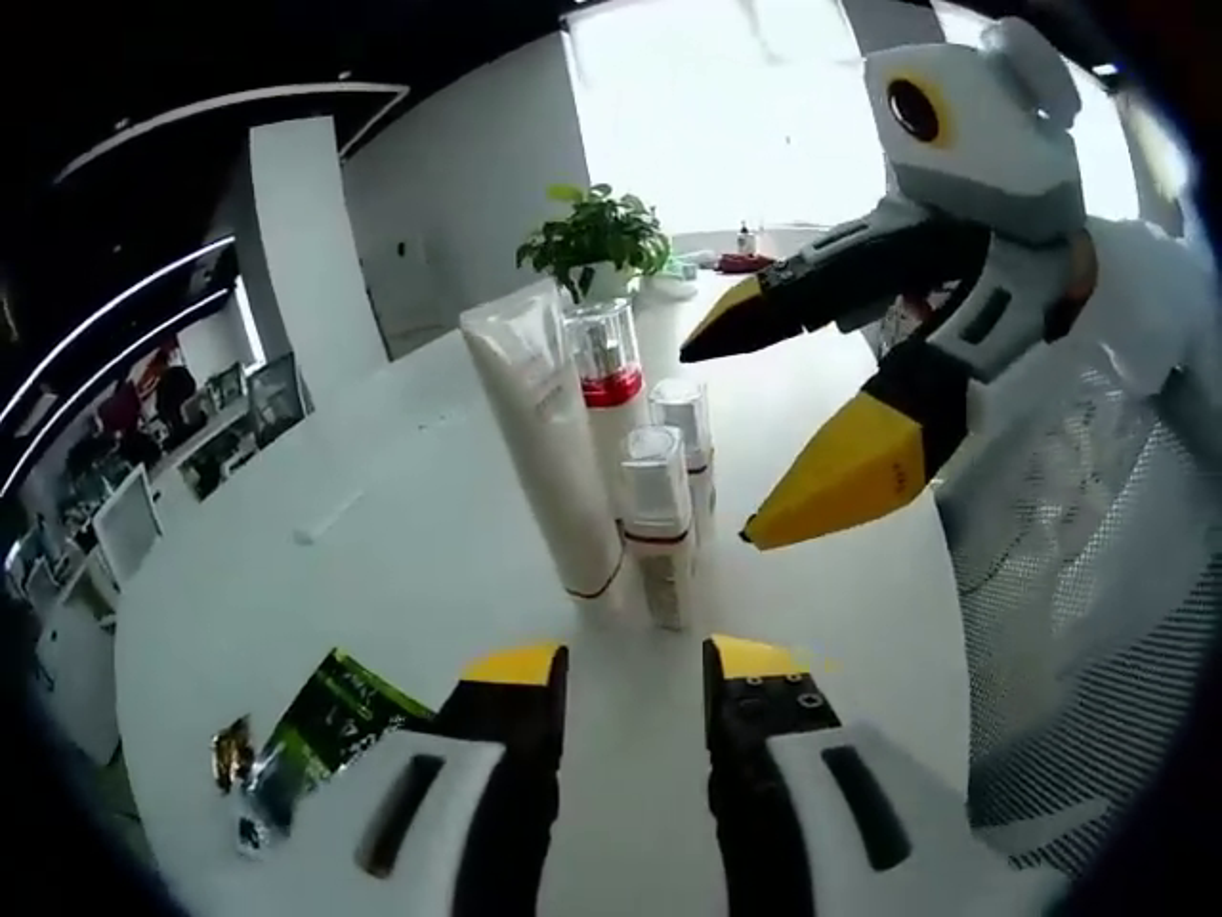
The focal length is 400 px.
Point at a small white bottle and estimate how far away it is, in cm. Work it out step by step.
Position in the image: (659, 533)
Opposite edges: (626, 532), (692, 524)
Size in pixels = √((692 - 626)² + (532 - 524)²) = 66 px
Actual size ≈ 2.9 cm
Distance from the camera = focal length × actual size / size in pixels = 400 × 2.9 / 66 = 17.6 cm
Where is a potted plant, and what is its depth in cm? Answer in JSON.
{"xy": [608, 243], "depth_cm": 86.1}
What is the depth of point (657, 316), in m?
0.84
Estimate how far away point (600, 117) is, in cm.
186.1
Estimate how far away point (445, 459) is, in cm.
44.9
